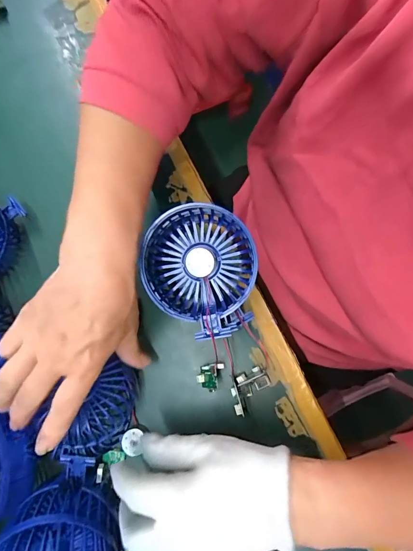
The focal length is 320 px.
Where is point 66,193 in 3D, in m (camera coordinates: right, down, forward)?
(-0.188, -0.109, 0.430)

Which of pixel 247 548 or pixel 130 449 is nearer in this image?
pixel 247 548

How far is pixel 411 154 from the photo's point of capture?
0.19 m

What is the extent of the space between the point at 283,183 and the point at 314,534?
25.8cm

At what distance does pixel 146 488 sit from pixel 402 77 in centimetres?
28.4

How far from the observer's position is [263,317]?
304mm

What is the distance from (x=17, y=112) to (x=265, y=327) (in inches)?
15.27

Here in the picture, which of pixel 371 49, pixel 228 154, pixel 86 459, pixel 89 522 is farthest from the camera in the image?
pixel 228 154

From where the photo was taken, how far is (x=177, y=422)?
0.30m

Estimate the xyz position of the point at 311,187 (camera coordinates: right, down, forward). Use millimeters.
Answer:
(82, -68, 251)

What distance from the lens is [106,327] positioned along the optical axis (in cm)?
21.8

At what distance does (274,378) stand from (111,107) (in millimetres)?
254

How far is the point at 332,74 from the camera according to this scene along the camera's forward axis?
0.663ft

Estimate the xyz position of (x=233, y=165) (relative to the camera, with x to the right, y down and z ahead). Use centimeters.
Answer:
(4.5, -18.6, 54.7)

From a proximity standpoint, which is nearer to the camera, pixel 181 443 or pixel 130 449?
pixel 181 443

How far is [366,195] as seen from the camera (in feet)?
0.72

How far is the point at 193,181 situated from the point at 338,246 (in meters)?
0.16

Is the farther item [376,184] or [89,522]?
[89,522]

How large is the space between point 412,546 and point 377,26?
0.31 m

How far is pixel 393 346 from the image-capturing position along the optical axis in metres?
0.24

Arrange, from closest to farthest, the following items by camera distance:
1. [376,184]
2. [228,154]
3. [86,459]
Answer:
[376,184] < [86,459] < [228,154]

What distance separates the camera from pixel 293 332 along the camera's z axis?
1.311 ft

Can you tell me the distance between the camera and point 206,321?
10.12 inches
